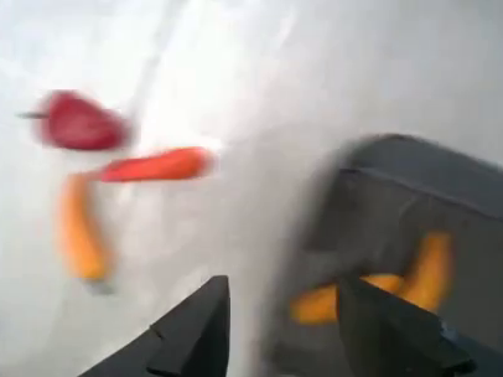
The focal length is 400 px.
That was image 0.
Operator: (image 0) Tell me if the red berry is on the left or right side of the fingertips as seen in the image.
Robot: Left.
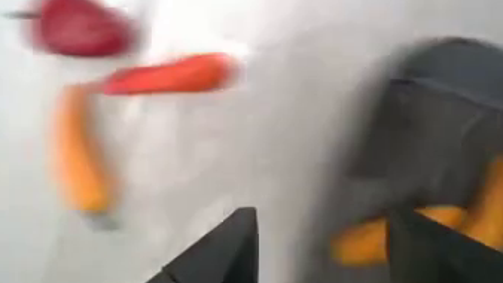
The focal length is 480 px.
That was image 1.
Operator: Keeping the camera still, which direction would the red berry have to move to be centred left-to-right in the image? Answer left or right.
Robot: Right.
